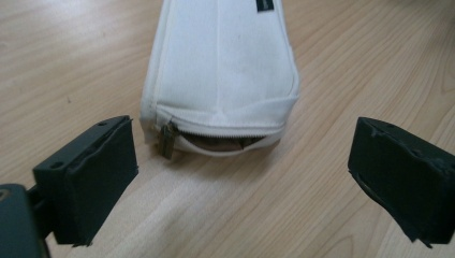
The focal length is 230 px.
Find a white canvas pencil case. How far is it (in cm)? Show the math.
Location: (220, 94)
Edge pixels: (146, 79), (298, 79)
Apparent span = 298 - 146 = 152 px
Physical span ≈ 9.3 cm
Distance from the camera = focal length × physical span / apparent span = 230 × 9.3 / 152 = 14.1 cm
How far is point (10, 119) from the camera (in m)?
0.166
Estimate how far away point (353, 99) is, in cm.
20.5
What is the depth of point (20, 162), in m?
0.152
